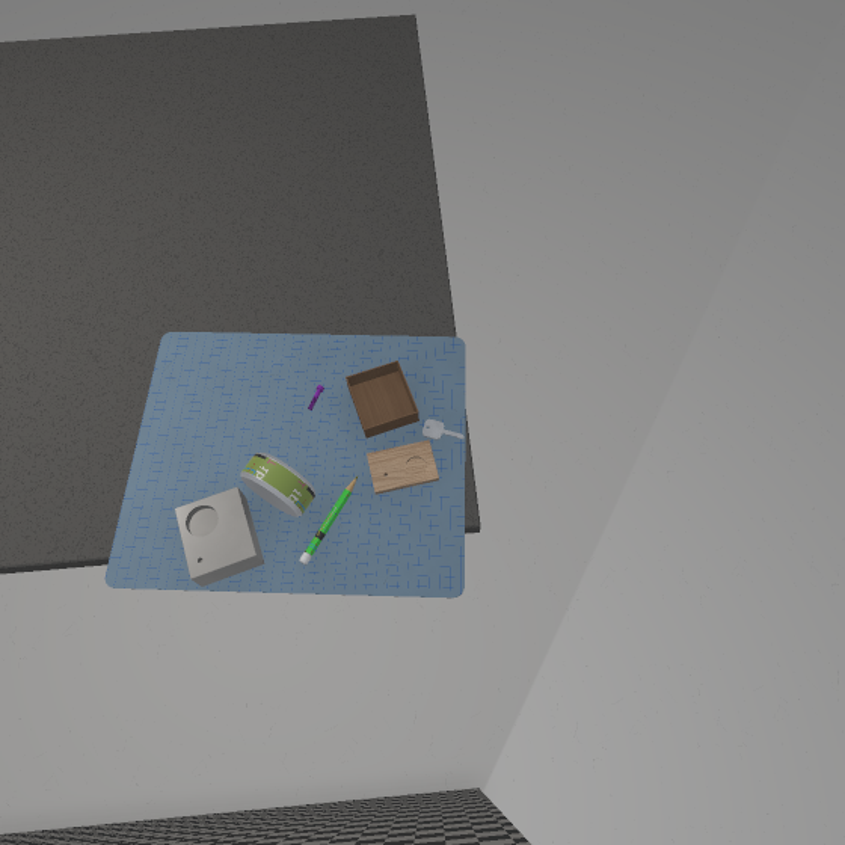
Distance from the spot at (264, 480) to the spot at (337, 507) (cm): 10
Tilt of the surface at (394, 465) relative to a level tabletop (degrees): 1
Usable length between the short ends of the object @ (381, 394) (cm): 8
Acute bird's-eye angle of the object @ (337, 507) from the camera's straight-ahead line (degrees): 31
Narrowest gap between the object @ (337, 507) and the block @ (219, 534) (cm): 4
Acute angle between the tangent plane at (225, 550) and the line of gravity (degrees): 90
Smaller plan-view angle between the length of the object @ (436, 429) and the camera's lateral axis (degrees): 17
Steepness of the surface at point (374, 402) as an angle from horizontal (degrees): 0
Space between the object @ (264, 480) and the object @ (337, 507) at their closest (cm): 3
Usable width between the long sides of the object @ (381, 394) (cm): 7
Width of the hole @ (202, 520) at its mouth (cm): 4
